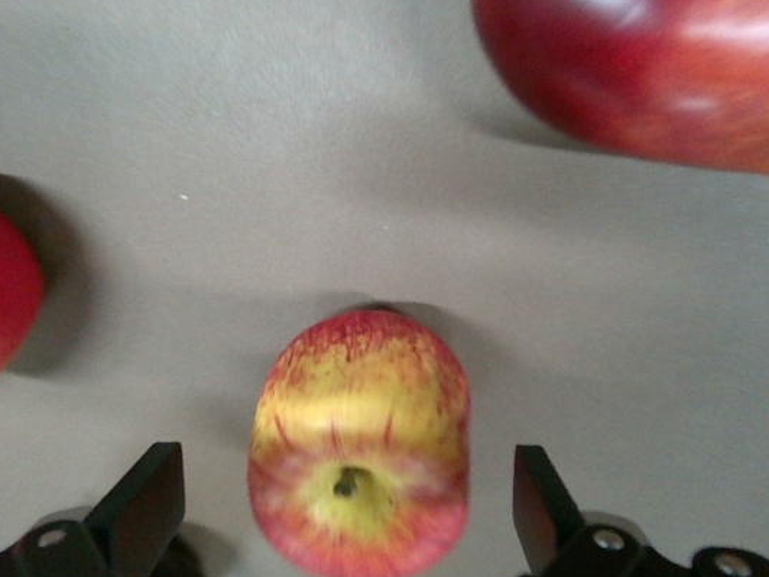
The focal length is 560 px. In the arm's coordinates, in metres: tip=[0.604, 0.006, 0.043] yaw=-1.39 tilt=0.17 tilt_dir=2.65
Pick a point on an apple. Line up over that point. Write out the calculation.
Apple: at (359, 469)
Spot straight below the gripper: (348, 475)
Gap right in the picture ≈ 0.005 m
Gap up in the picture ≈ 0.011 m
Picture right, in the arm's axes = (cos(yaw), sin(yaw)) = (cos(-1.39), sin(-1.39)) = (0.180, -0.984)
Picture up, in the arm's axes = (-sin(yaw), cos(yaw)) = (0.984, 0.180)
Move = gap right * picture right + gap up * picture up = 0.005 * (0.180, -0.984) + 0.011 * (0.984, 0.180) = (0.012, -0.003) m
New position = tip + move = (0.604, 0.006) + (0.012, -0.003) = (0.616, 0.003) m
Distance to move = sqrt(0.012^2 + (-0.003)^2) = 0.012 m
Lined up already (within 0.02 m)? 0.012 < 0.02, so yes
